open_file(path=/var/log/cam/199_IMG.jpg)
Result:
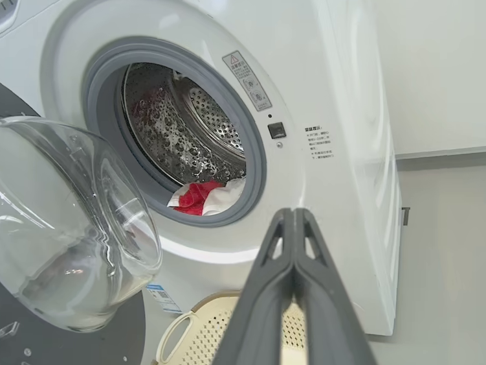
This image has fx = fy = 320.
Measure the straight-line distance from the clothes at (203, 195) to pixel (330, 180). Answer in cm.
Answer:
Pixel (330, 180) lies at a distance from the clothes at (203, 195) of about 28.4 centimeters.
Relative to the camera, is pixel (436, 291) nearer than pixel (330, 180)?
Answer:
no
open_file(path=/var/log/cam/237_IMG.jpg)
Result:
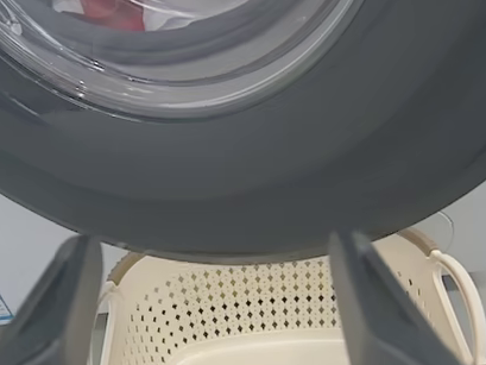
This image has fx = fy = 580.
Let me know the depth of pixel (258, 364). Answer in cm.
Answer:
The camera sees pixel (258, 364) at a depth of 54.4 centimeters.
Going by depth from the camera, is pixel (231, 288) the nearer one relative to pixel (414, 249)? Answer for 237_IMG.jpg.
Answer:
no
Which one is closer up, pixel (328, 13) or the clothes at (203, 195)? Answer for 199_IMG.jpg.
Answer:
Of pixel (328, 13) and the clothes at (203, 195), nearest the camera position is pixel (328, 13).
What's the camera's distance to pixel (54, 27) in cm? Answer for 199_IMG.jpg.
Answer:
Pixel (54, 27) has a depth from the camera of 45.0 centimeters.
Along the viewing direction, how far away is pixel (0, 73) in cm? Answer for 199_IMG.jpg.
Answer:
By my estimate, pixel (0, 73) is 52.2 centimeters from the camera.
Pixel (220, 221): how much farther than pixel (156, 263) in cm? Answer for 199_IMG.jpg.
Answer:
The camera's distance to pixel (220, 221) is greater than its distance to pixel (156, 263) by 16.5 centimeters.
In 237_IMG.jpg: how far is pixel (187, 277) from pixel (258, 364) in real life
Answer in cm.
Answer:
The distance of pixel (258, 364) from pixel (187, 277) is about 10.7 centimeters.
